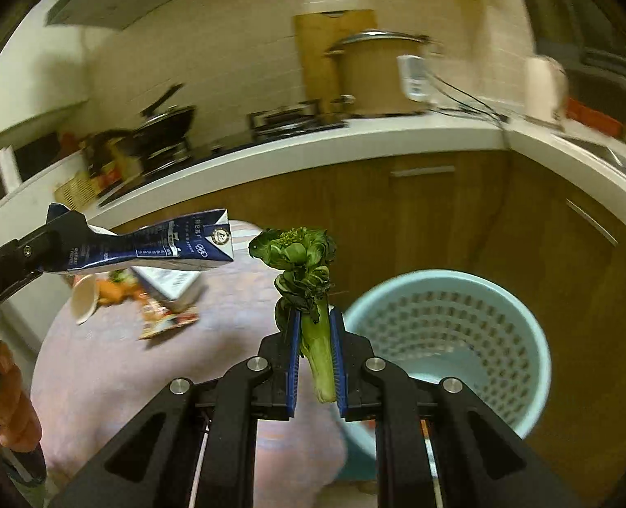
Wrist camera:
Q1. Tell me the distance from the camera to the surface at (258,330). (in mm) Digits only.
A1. 250

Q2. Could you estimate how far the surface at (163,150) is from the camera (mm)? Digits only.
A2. 672

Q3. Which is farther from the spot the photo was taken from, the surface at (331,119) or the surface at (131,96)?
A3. surface at (131,96)

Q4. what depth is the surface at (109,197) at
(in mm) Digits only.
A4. 543

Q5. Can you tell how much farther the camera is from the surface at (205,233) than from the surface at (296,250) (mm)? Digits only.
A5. 32

